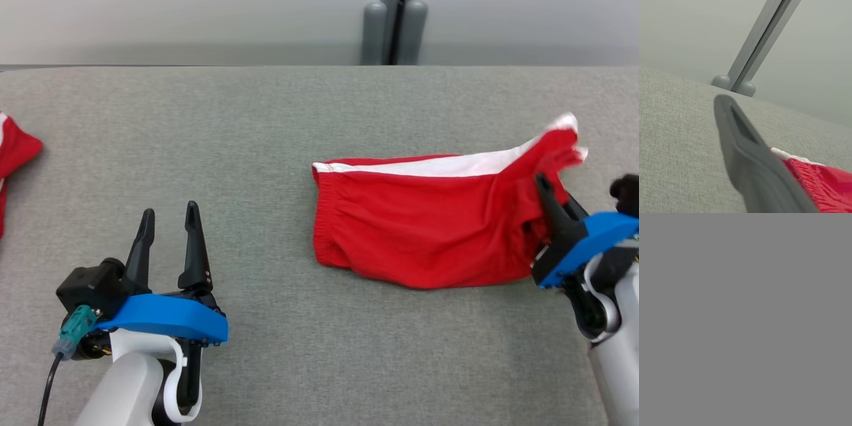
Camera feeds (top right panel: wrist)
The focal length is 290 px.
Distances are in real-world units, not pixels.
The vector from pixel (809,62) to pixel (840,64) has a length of 74 mm.
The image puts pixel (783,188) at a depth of 75 mm.
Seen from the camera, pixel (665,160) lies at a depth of 245 mm.
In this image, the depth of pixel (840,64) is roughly 762 mm.
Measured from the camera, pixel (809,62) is 748 mm away.
